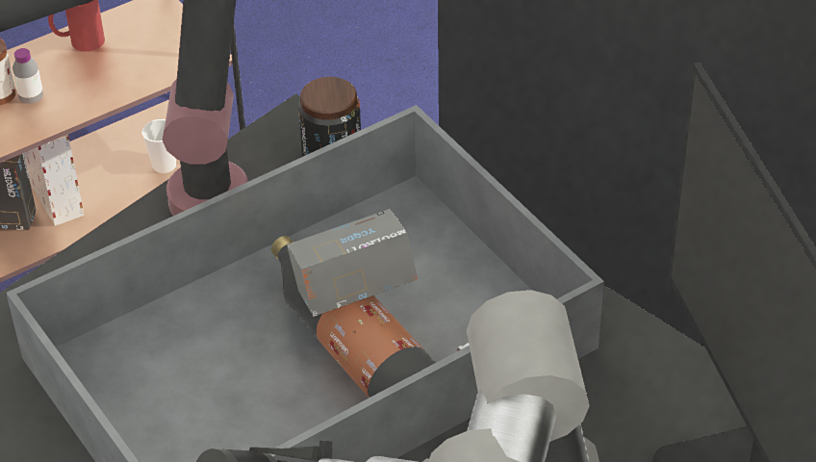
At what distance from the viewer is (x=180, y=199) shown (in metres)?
2.430

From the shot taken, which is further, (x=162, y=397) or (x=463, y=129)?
(x=463, y=129)

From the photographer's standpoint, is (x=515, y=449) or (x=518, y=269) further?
(x=518, y=269)

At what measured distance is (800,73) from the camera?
7.723ft

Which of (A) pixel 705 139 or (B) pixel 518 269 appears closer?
(A) pixel 705 139

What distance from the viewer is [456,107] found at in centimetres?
293.3

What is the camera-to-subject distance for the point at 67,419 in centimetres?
219.5

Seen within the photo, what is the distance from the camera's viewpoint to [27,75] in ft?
11.424

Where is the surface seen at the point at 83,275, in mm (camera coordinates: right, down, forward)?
(-400, 55, 2241)

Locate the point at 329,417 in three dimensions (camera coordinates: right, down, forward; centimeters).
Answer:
(-9.5, 22.5, 219.9)

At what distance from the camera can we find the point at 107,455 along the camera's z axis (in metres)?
2.089

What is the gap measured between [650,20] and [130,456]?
38.12 inches

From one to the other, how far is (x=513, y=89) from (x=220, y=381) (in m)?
0.793

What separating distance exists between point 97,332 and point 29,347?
114 mm

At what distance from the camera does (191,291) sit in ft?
7.722

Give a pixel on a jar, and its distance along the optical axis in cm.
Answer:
(327, 113), 243.8 cm

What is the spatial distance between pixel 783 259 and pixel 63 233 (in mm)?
2154

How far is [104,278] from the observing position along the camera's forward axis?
89.21 inches
